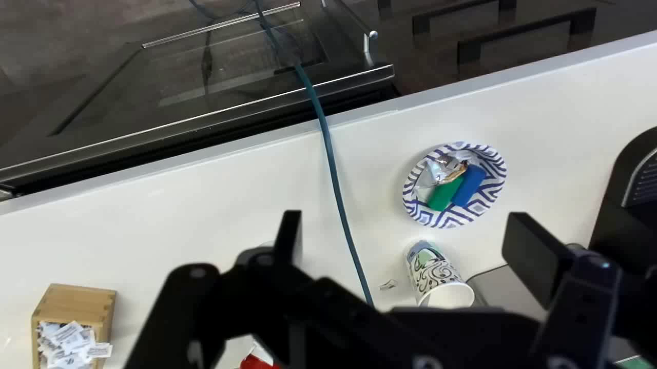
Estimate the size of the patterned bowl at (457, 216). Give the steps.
Real size ≈ 14.8 cm
Edges: (415, 220), (494, 148)
Size in pixels = √((494 - 415)² + (220 - 148)²) = 107 px
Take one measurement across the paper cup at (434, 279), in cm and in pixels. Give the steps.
Real size ≈ 7.4 cm
Edges: (414, 296), (452, 265)
Size in pixels = √((452 - 414)² + (296 - 265)²) = 49 px
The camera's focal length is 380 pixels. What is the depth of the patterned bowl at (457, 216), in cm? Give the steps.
Depth = focal length × real size / size in pixels = 380 × 14.8 / 107 = 52.6 cm
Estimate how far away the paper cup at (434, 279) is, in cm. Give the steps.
Depth = focal length × real size / size in pixels = 380 × 7.4 / 49 = 57.4 cm
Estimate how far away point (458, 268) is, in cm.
69.1
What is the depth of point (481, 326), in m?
0.090
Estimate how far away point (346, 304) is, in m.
0.089
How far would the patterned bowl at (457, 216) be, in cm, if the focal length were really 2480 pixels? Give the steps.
Depth = focal length × real size / size in pixels = 2480 × 14.8 / 107 = 343.0 cm
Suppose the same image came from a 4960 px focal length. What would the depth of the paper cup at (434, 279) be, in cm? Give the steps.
Depth = focal length × real size / size in pixels = 4960 × 7.4 / 49 = 749.1 cm
